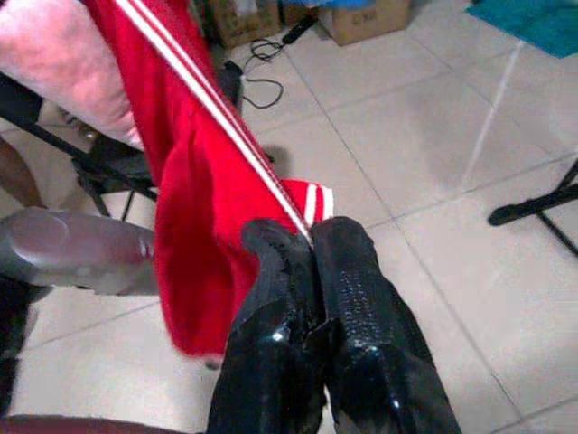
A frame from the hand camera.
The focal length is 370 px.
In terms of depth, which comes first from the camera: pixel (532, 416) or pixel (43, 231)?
Pixel (43, 231)
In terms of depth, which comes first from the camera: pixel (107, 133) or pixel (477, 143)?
Pixel (107, 133)
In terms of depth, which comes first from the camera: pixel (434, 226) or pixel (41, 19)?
Pixel (41, 19)
